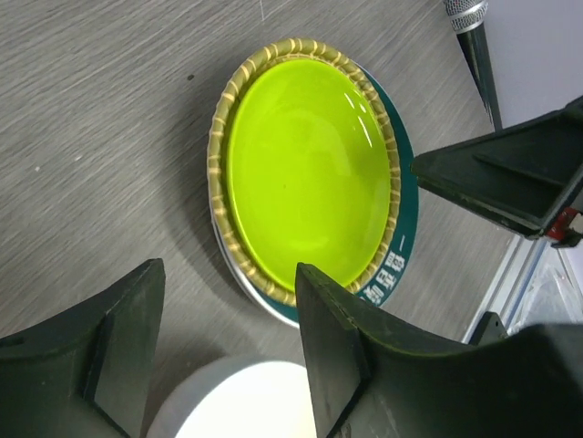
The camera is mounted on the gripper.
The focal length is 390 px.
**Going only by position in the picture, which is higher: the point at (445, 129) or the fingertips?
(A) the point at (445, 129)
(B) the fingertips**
A

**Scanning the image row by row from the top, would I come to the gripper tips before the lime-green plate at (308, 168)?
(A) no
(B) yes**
A

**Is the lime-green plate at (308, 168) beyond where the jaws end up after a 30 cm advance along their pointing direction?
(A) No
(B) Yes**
A

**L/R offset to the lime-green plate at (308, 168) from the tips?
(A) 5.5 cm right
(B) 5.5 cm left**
A

